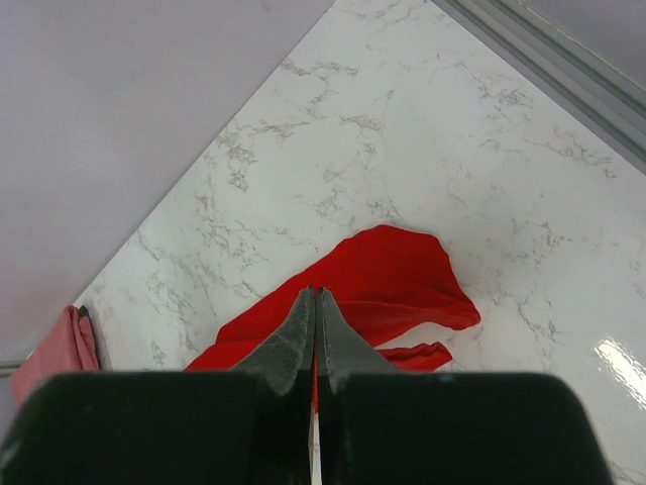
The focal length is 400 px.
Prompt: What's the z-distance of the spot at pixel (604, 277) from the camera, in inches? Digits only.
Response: 13.8

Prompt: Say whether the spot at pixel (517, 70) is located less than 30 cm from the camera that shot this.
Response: No

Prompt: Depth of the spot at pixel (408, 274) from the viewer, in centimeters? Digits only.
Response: 43.5

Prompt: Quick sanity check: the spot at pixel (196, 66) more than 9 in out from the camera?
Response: Yes

